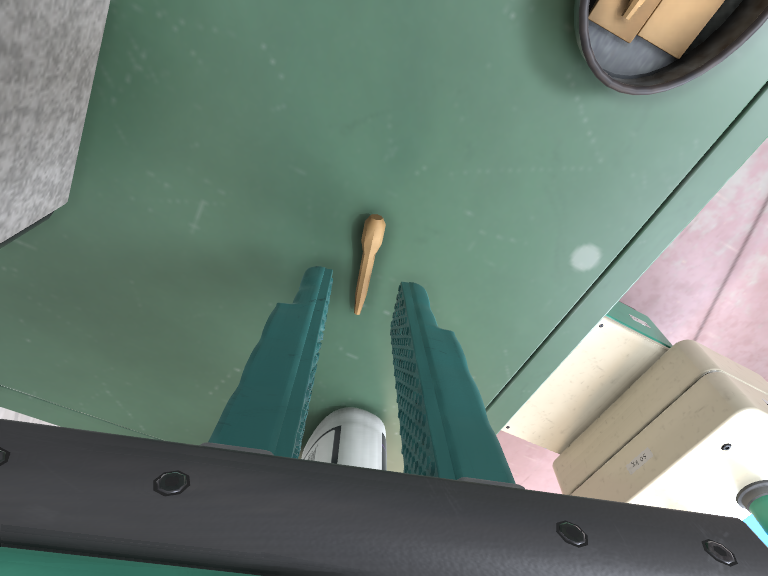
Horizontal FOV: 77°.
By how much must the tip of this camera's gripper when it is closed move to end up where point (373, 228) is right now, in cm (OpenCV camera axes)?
(0.5, -3.2, 0.8)

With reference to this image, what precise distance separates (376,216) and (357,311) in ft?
0.17

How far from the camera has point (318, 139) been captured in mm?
206

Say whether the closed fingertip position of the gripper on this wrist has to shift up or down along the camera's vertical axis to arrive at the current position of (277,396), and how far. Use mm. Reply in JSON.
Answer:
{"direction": "down", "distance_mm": 19}

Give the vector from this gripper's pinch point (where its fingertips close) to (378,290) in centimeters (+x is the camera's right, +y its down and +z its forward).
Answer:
(0.7, -0.4, 3.5)

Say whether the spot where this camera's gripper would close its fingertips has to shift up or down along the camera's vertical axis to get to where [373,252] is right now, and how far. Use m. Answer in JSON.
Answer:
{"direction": "up", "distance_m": 0.022}

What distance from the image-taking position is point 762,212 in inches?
41.99

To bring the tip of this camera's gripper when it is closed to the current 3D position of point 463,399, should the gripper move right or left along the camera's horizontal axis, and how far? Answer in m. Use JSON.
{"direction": "right", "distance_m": 0.030}

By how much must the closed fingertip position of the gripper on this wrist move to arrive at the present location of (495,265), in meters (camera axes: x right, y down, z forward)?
(0.064, -0.016, 0.028)

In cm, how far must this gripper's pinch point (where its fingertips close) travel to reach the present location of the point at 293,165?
6.7

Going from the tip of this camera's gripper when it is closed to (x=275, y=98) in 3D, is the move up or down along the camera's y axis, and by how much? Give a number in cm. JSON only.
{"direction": "up", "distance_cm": 8.3}

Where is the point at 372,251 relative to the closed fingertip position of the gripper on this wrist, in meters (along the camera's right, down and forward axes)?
(0.004, -0.022, 0.015)

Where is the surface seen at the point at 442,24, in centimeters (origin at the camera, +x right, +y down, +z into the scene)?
(2.2, -10.1, 18.4)

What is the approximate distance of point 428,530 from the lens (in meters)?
0.07

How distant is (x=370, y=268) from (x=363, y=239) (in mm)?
16

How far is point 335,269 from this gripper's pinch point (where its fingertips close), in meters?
0.04

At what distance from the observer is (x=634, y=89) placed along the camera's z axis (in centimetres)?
17.8

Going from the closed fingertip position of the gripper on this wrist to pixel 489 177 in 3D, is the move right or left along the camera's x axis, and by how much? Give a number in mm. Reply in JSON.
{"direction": "right", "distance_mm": 56}

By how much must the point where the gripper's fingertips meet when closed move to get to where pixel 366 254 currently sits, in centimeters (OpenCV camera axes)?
(0.1, -2.1, 1.7)
